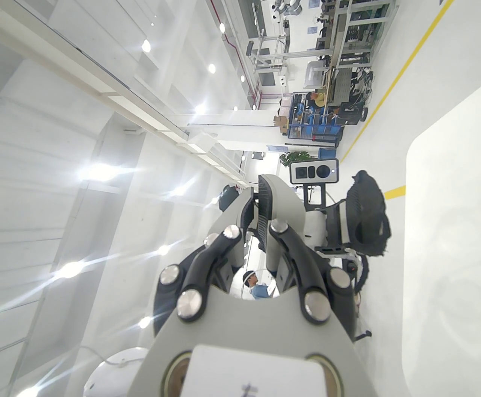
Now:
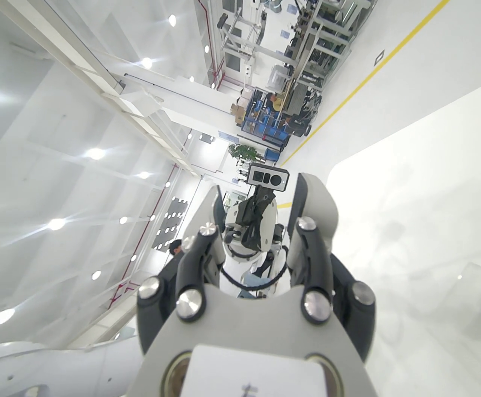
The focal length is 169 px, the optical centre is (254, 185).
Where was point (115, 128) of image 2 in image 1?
[188, 167]
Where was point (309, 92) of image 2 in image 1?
[355, 73]
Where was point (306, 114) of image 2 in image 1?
[358, 98]
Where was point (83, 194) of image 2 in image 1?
[176, 224]
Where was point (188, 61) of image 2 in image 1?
[229, 95]
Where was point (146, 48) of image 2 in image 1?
[197, 97]
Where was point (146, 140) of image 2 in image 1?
[210, 171]
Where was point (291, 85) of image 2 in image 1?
[331, 75]
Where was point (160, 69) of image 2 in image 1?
[210, 110]
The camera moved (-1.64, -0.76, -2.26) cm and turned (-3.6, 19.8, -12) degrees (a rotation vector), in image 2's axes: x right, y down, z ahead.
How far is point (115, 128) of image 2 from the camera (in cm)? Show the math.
Match in image 1: (188, 167)
Lens distortion: small
Without the rotation = (188, 167) rotated by (3.6, -19.8, 12) degrees = (114, 127)
Shift in x = 114 - 115 = -1 px, too small to triangulate
Depth ≈ 480.2 cm
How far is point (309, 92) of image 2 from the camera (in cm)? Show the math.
Match in image 1: (355, 73)
Lens distortion: small
Without the rotation = (355, 73) rotated by (3.6, -19.8, 12) degrees = (308, 91)
Shift in x = 308 - 309 = -1 px, too small to triangulate
Depth ≈ 385.0 cm
